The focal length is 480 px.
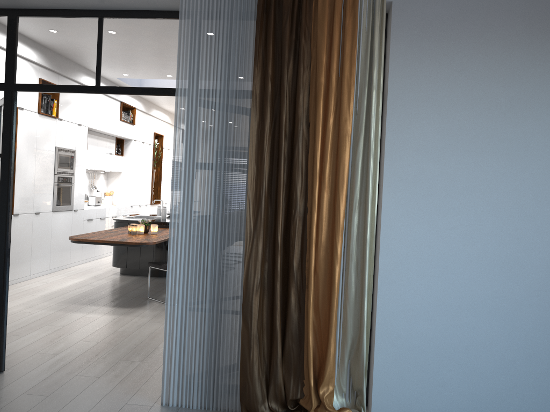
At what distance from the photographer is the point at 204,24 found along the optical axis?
10.2 feet

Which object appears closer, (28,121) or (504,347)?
(504,347)

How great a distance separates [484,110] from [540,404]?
73.4 inches

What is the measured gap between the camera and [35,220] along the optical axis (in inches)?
271

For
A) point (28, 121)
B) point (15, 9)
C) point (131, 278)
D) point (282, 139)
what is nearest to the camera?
point (282, 139)

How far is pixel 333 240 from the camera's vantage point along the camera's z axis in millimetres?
2960

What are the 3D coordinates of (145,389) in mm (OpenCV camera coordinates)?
(-917, 1389, 3367)

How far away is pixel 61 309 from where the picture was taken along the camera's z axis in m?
5.34

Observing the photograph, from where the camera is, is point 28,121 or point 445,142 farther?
point 28,121

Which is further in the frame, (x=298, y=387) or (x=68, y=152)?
(x=68, y=152)

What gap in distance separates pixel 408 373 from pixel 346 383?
403 mm

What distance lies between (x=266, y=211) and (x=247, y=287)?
0.48m

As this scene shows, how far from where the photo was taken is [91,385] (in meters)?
3.39

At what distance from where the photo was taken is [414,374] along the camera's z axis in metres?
3.04

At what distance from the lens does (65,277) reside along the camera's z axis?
23.4 ft

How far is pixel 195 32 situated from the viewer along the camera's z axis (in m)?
3.14

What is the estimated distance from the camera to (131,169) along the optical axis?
405 inches

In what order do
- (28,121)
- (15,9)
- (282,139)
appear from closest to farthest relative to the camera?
(282,139), (15,9), (28,121)

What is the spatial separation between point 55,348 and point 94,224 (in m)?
4.86

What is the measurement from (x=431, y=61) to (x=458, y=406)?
2191 mm

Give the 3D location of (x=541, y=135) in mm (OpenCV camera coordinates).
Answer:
(1654, -358, 2958)

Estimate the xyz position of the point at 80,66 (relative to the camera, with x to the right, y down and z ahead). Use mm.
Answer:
(-1422, -927, 3479)

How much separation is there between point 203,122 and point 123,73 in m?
0.80
